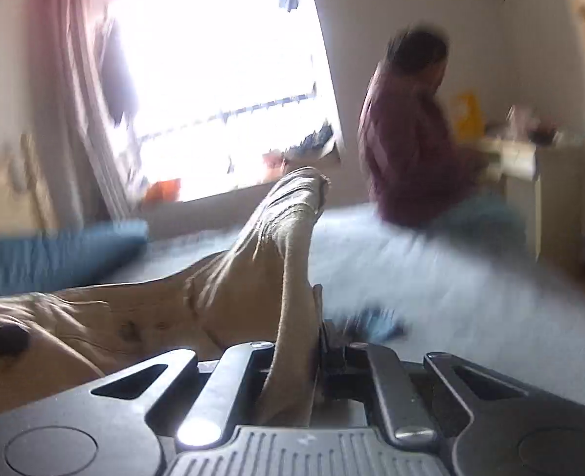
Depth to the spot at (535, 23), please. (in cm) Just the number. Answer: 154.1
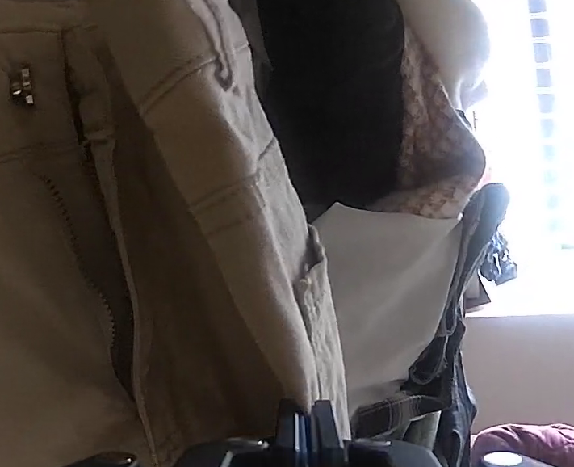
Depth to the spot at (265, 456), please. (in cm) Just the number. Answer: 10.4
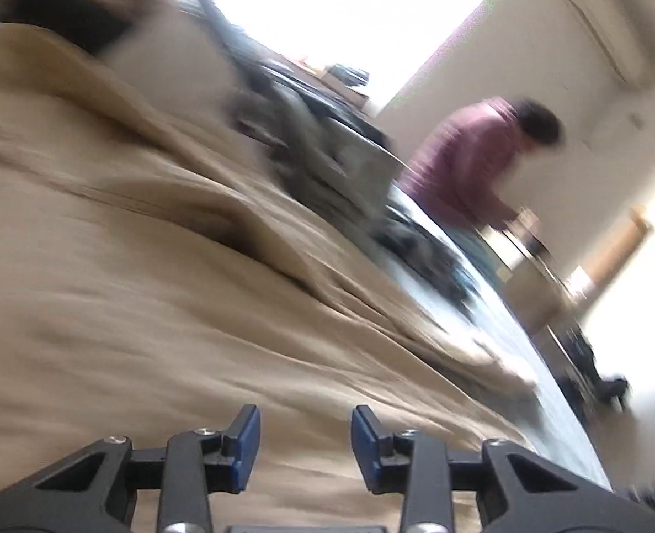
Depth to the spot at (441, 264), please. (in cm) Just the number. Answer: 68.2
